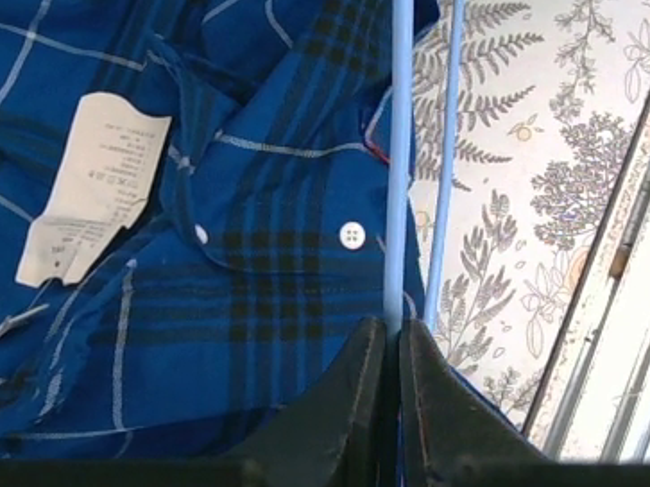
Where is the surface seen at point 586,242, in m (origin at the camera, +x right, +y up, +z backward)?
(0.140, 0.000, -0.361)

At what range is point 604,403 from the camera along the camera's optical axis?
13.78 inches

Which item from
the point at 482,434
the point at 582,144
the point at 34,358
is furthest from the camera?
the point at 582,144

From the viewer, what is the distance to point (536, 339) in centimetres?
35.7

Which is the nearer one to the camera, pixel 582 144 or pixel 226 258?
pixel 226 258

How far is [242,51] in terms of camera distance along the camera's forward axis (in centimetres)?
33.6

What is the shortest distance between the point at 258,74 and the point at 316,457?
0.911 ft

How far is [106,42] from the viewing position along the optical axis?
35.3cm

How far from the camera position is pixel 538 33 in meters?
0.376

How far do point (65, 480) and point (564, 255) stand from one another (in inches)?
13.98

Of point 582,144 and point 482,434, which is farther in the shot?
point 582,144

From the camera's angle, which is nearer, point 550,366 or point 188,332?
point 188,332

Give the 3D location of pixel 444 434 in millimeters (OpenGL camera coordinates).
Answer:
(14, -22, -81)

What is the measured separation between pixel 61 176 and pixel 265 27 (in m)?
0.118

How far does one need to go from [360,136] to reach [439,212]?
8.1 cm

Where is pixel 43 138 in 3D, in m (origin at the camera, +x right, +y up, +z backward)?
(-0.136, 0.051, -0.355)

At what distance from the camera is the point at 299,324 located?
303mm

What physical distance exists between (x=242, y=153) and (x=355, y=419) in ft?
0.683

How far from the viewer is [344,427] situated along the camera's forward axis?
8.5 centimetres

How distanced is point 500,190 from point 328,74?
0.420 feet

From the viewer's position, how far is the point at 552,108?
371 millimetres

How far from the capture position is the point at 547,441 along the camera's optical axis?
1.149 feet

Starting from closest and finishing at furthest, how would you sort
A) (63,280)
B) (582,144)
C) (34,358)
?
(34,358), (63,280), (582,144)
